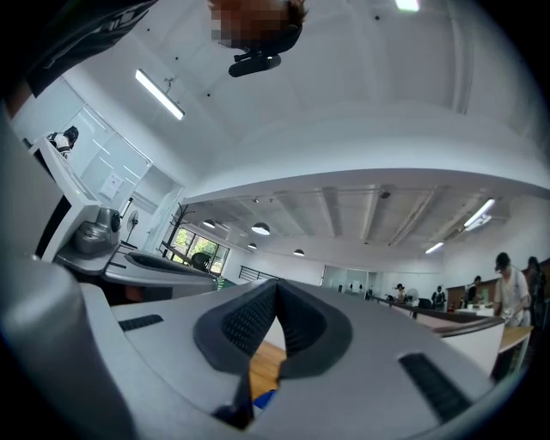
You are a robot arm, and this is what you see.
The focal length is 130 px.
the spot at [210, 140] z distance from camera: 2.9 meters
the spot at [296, 217] distance to camera: 5.4 meters
the spot at [308, 280] z-depth: 6.4 meters
sensor-to-spot at [358, 246] distance: 5.8 meters
foreground pick, the spot at [355, 237] vs the spot at [352, 213]: the spot at [352, 213]
3D distance between the spot at [369, 246] and the spot at [210, 140]: 7.6 meters
the spot at [369, 246] camera range: 5.5 meters
